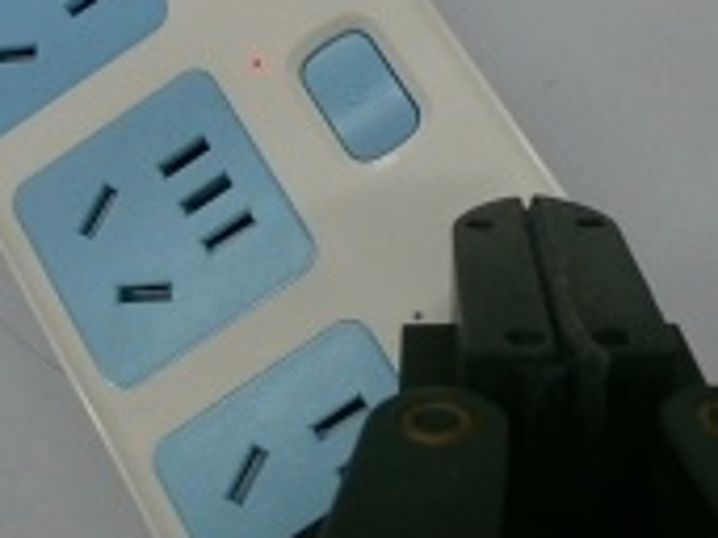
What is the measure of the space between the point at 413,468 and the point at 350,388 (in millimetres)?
53

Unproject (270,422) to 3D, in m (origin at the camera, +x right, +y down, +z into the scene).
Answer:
(-0.011, 0.020, 0.122)

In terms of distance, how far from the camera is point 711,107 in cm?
14.2

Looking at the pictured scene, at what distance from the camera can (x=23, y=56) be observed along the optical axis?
13.8 cm

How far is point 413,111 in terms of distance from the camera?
123mm

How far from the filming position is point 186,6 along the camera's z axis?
13.2cm

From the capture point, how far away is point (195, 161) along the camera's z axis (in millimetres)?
129

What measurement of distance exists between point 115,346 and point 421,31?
60mm

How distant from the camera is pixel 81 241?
0.430 feet

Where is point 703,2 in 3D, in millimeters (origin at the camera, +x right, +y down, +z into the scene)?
(58, -44, 145)

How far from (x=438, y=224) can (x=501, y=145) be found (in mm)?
14

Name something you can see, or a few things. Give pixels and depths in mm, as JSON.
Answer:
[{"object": "white power strip", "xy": [86, 187], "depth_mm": 132}]

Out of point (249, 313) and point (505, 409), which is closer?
point (505, 409)

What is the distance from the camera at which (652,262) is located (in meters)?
0.14

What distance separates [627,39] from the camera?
14.7cm

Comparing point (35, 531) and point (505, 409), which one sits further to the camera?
point (35, 531)

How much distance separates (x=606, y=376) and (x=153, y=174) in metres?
0.08

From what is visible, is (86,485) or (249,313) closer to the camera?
(249,313)
